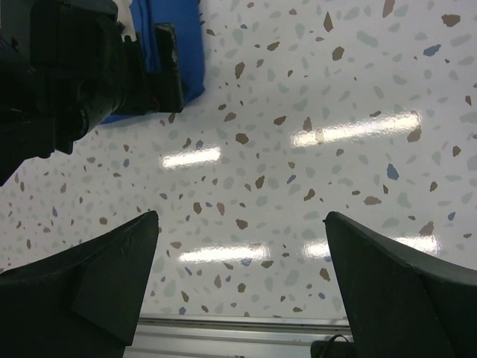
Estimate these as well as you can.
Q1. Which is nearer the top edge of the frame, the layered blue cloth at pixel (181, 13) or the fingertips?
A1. the layered blue cloth at pixel (181, 13)

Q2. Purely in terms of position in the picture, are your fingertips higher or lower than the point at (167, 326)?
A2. higher

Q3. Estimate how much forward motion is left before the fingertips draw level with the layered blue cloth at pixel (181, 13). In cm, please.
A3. about 38.9 cm

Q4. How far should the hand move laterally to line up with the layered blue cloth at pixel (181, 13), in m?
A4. 0.093 m left

